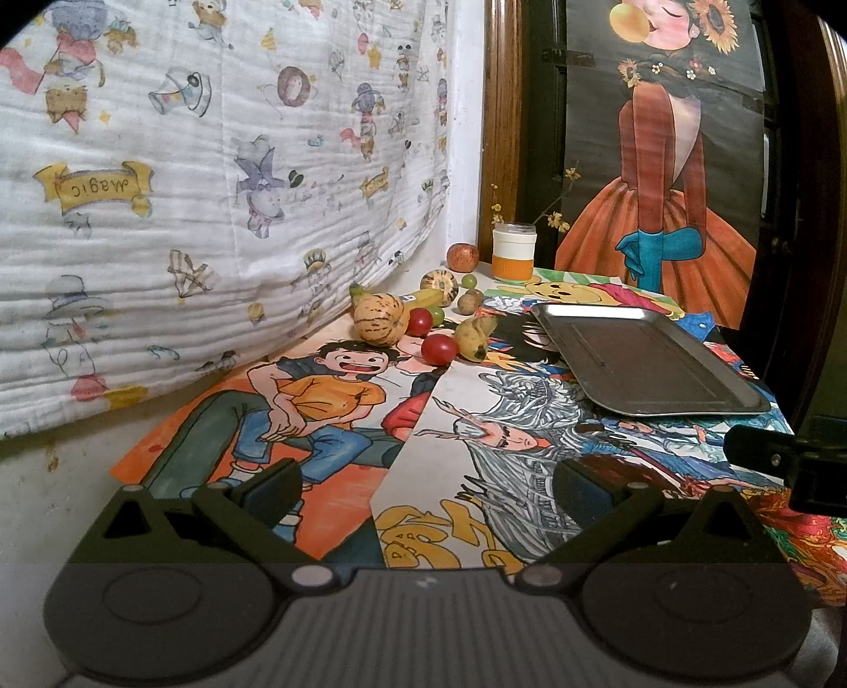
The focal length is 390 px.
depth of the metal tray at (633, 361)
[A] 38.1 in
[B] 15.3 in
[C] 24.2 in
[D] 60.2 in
B
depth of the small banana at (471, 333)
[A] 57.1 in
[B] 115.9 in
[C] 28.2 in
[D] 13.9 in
D
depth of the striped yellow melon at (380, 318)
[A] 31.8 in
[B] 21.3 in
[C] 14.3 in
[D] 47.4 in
C
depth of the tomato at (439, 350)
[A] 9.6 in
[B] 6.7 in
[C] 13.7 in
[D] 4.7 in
C
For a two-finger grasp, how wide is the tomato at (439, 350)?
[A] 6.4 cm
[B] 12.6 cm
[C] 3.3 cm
C
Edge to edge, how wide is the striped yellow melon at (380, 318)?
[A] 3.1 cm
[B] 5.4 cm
B
